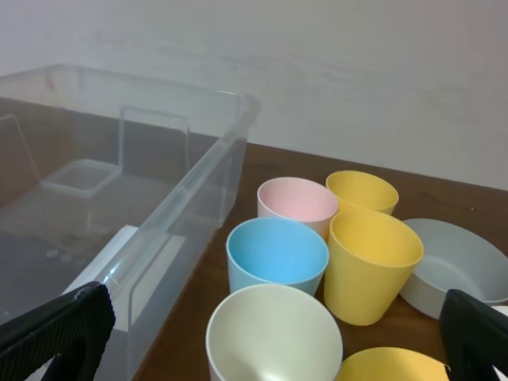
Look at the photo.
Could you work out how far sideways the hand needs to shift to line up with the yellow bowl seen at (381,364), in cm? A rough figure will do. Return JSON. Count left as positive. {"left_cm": -7}
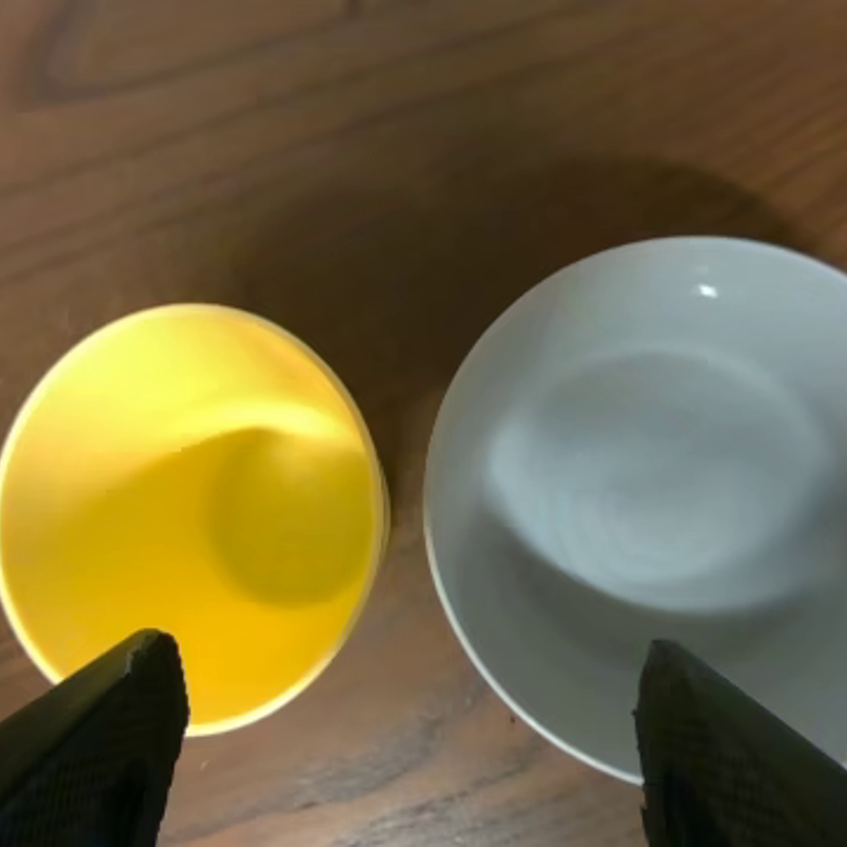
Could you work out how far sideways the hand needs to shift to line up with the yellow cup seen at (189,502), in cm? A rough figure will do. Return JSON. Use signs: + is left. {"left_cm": 6}
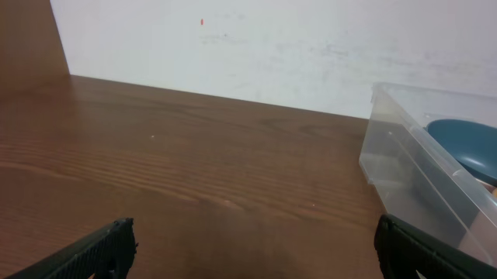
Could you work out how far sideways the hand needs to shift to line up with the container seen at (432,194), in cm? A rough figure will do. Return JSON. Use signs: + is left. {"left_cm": -18}
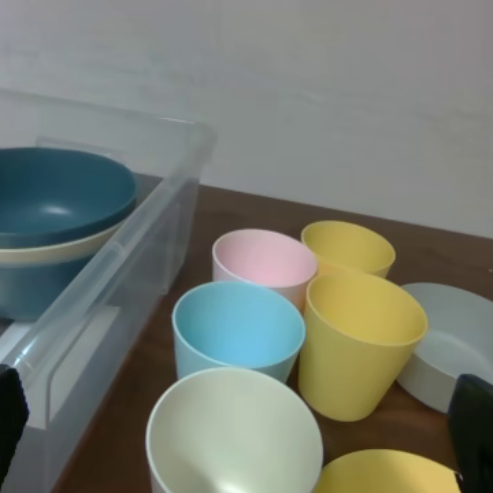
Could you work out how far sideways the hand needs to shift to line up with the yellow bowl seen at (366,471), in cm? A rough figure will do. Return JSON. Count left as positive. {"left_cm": -7}
